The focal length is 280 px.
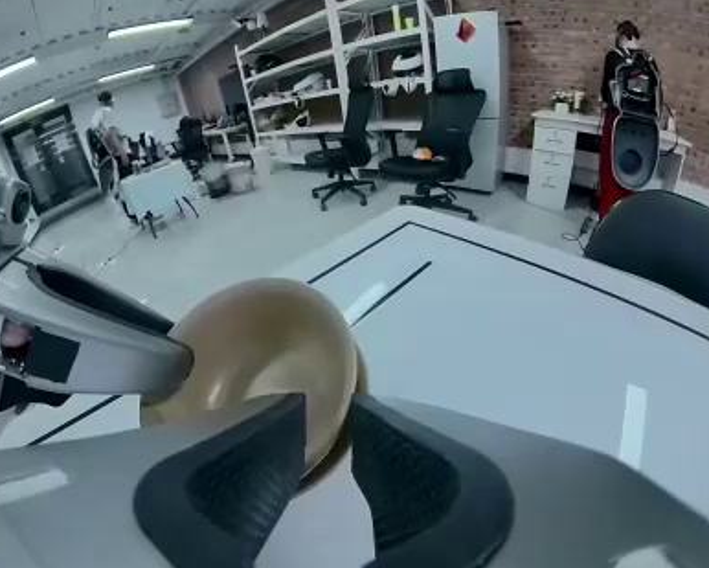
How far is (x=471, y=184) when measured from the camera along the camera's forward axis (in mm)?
2333

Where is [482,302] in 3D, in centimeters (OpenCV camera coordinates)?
(11.7, 1.8, 24.8)

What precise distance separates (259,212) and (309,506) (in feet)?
9.223

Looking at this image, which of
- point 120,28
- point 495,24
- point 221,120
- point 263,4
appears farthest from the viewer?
point 221,120

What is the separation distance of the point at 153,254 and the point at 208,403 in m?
2.821

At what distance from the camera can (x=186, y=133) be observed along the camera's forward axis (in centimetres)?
416.9

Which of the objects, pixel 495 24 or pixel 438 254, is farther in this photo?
pixel 495 24

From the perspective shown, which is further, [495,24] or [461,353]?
[495,24]

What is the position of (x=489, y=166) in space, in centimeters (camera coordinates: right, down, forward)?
(116.6, -97.2, 213.9)

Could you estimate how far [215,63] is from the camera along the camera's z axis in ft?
12.575

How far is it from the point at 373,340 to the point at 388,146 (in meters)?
3.491

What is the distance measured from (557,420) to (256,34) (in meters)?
4.511

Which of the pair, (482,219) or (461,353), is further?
(482,219)

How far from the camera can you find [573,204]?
6.668 ft

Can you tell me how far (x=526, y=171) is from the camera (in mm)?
2412

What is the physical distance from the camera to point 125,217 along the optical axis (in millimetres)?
3326

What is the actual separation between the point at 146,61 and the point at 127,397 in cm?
667.9

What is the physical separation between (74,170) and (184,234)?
484.7 centimetres

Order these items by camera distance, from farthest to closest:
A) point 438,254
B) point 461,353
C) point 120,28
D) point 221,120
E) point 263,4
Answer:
point 221,120 > point 263,4 > point 120,28 > point 438,254 > point 461,353

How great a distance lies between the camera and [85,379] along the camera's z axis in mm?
85

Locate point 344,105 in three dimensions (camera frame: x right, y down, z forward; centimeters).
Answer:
(-7.8, -184.9, 255.2)

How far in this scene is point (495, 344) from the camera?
0.209 meters

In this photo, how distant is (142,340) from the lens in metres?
0.104
